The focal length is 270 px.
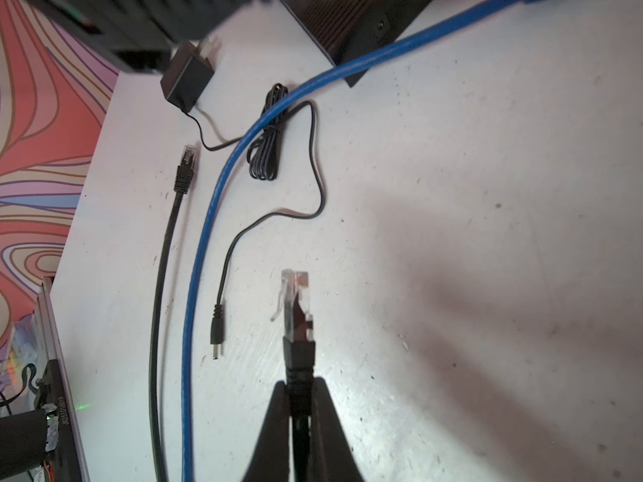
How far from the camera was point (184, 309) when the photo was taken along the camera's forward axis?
22.2cm

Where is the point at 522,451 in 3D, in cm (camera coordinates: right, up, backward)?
(7.0, -6.9, -10.2)

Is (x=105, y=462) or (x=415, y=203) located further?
(x=105, y=462)

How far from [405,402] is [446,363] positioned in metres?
0.03

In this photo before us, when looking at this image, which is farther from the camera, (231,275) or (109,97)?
(109,97)

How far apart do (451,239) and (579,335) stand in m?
0.05

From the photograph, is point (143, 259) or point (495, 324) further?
point (143, 259)

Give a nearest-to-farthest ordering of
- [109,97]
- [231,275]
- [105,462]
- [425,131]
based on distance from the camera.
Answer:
[425,131], [231,275], [105,462], [109,97]

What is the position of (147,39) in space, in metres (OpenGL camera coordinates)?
(-0.040, 0.044, -0.059)

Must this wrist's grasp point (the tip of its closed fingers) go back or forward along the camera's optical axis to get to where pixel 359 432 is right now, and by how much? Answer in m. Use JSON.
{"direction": "forward", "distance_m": 0.038}

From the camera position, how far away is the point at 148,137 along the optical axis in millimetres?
319

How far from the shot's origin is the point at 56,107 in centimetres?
42.2

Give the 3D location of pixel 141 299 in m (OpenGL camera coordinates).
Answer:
(-0.189, -0.058, -0.266)

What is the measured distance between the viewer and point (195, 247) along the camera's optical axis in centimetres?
22.7

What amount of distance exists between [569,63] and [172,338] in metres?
0.29

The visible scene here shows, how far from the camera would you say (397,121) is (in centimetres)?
14.6

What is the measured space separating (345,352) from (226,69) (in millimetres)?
249

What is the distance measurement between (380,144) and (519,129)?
0.06 m

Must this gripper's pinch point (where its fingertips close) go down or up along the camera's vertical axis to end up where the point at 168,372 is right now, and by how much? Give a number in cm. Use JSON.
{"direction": "down", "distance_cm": 5.6}

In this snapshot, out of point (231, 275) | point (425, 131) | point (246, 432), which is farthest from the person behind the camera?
point (231, 275)

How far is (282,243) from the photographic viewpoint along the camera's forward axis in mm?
175

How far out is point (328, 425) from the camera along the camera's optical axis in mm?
71

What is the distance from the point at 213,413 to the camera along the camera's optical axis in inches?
7.30

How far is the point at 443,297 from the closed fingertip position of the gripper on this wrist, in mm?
73

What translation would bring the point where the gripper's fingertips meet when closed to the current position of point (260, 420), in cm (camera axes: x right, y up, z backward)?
(-2.8, -5.3, -6.9)

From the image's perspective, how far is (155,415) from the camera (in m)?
0.21

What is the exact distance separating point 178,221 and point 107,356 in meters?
0.18
